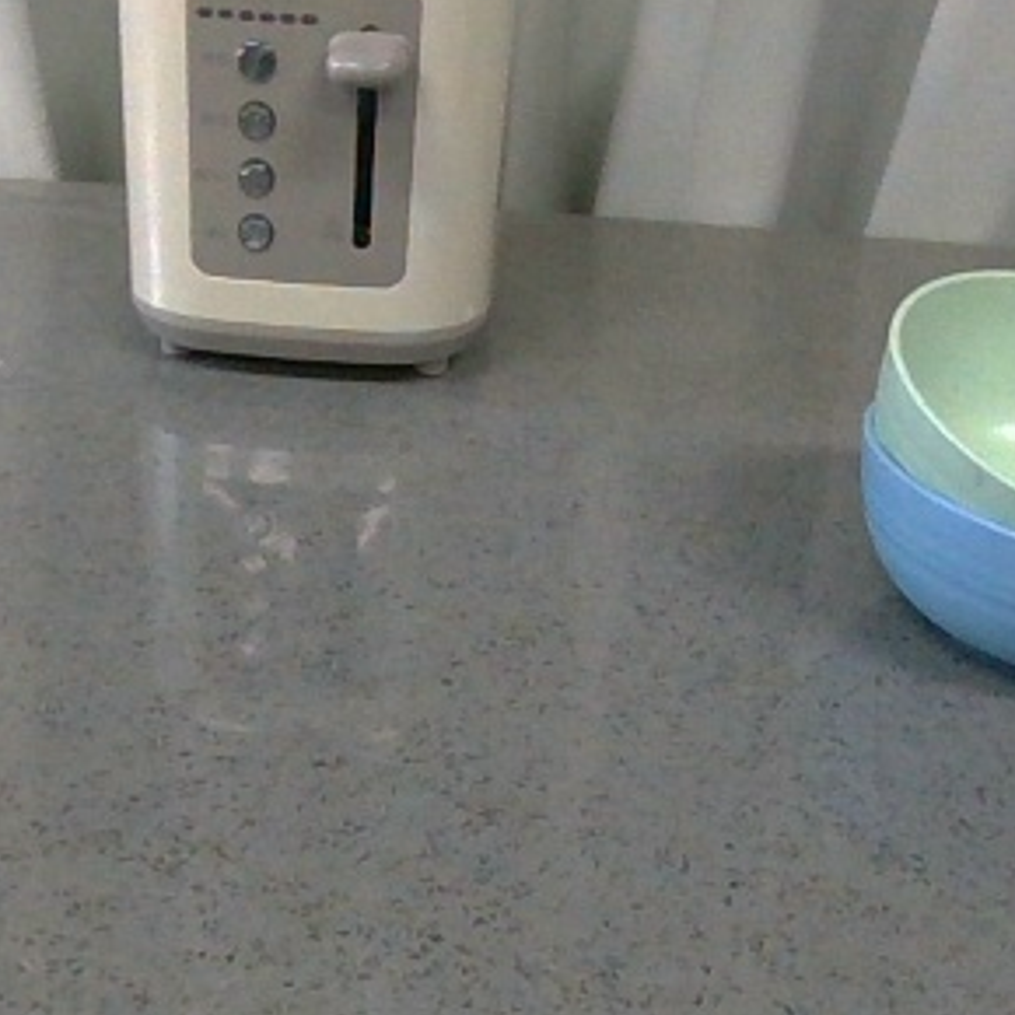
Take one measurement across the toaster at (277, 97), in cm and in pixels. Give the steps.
Physical size ≈ 14.1 cm
Edge pixels: (124, 86), (504, 115)
Size in the image = √((504 − 124)² + (115 − 86)²) = 381 px
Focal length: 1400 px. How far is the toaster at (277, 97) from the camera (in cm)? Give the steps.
Depth = focal length × physical size ÷ size in the image = 1400 × 14.1 ÷ 381 = 51.8 cm
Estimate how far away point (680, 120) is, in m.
0.768
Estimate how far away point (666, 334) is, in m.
0.645
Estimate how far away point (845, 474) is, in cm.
51.5
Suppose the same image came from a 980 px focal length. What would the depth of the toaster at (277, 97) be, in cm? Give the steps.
Depth = focal length × physical size ÷ size in the image = 980 × 14.1 ÷ 381 = 36.3 cm
